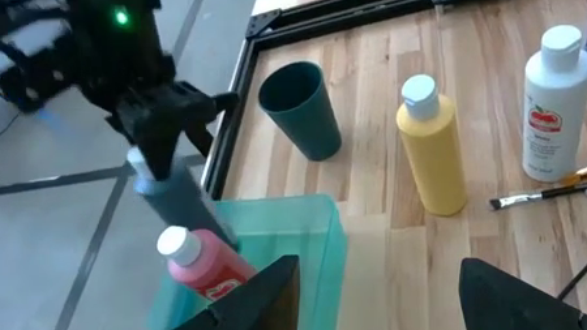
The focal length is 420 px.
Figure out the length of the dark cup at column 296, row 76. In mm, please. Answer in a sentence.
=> The real-world length of the dark cup at column 296, row 76 comes to approximately 116 millimeters.
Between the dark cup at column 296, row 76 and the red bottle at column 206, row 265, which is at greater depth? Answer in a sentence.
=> Of the pair the dark cup at column 296, row 76 and the red bottle at column 206, row 265, the one farther out is the dark cup.
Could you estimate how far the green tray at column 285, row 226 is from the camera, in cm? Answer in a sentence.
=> From where the picture was taken, the green tray at column 285, row 226 is about 50.1 centimeters away.
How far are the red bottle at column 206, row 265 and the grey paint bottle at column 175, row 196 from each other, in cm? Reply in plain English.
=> Straight-line distance, the red bottle at column 206, row 265 to the grey paint bottle at column 175, row 196: 7.9 centimeters.
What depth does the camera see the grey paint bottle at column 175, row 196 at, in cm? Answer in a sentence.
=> Seen from the camera, the grey paint bottle at column 175, row 196 lies at a depth of 38.0 centimeters.
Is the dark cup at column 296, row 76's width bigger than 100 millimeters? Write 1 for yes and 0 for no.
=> 0
